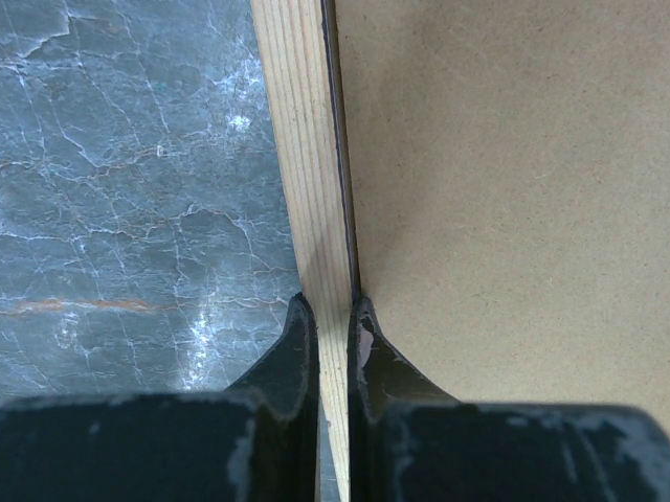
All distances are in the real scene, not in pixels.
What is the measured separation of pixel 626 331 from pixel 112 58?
184mm

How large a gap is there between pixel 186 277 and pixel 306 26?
0.313ft

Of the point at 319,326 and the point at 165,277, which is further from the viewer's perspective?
the point at 165,277

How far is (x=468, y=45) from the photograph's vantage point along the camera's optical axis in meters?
0.11

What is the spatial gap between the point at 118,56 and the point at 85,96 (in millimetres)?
16

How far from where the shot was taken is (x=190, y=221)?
147 mm

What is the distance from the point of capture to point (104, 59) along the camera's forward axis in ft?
0.40

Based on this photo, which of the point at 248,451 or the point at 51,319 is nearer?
the point at 248,451

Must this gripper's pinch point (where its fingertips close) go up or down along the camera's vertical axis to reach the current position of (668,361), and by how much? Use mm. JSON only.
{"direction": "down", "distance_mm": 22}

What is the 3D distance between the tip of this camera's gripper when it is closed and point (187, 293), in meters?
0.06

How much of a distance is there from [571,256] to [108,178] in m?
0.15

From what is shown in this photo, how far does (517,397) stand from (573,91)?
0.12 metres

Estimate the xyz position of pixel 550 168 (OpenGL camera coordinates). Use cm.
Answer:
(6.1, 2.3, -12.6)

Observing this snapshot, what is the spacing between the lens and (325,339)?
0.10 metres

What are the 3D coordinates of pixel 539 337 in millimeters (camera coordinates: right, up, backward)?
(74, -31, -161)

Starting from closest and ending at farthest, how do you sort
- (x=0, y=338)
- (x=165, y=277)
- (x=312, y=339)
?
(x=312, y=339), (x=165, y=277), (x=0, y=338)

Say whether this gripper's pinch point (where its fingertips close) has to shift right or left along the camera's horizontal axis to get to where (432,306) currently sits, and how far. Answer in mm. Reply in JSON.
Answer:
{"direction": "right", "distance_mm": 33}

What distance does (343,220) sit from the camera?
0.416ft

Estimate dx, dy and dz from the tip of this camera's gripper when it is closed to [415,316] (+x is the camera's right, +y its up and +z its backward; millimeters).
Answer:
(27, -4, -10)

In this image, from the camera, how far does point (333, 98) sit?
110 millimetres

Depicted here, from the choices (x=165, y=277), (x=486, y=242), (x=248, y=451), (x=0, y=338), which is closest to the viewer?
(x=248, y=451)

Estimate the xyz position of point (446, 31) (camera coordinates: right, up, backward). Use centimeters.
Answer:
(2.7, 5.4, -11.0)

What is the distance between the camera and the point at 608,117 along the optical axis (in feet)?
0.38

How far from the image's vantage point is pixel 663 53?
4.26 inches

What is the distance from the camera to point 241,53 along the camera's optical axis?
0.12 m
